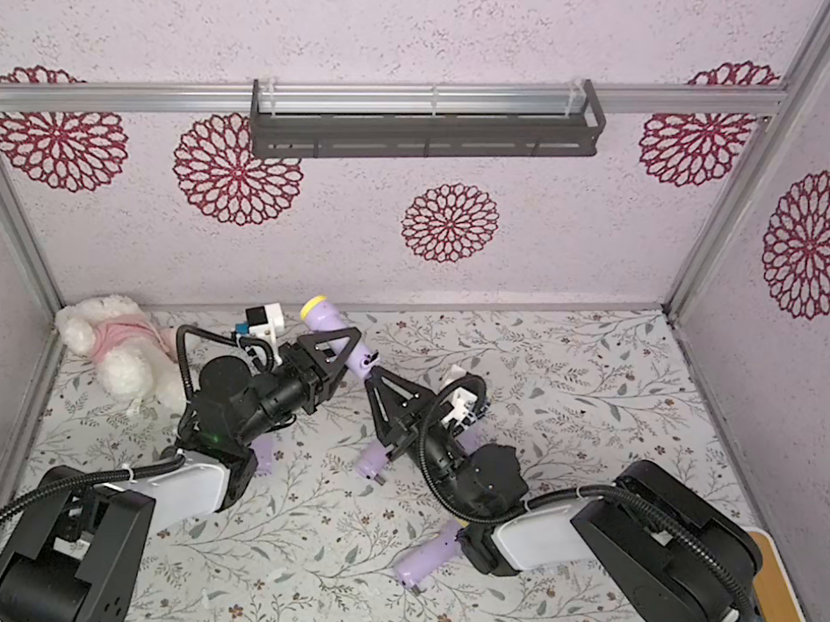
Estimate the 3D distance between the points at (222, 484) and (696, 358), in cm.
97.1
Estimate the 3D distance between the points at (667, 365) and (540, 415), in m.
0.27
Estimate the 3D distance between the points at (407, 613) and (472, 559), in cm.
17.1
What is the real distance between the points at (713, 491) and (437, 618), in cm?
47.8
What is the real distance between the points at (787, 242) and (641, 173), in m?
0.24
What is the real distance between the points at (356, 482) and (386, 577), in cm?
15.6
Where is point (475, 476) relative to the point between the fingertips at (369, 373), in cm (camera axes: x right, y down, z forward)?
10.7, 10.9, -12.7
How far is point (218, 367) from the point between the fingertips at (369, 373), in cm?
20.3
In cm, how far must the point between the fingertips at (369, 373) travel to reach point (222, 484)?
23.9
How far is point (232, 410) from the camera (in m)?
0.70
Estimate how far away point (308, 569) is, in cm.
91.6
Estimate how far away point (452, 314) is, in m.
1.23
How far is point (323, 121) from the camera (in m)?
0.95
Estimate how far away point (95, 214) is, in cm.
110.7
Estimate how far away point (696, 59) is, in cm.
91.9
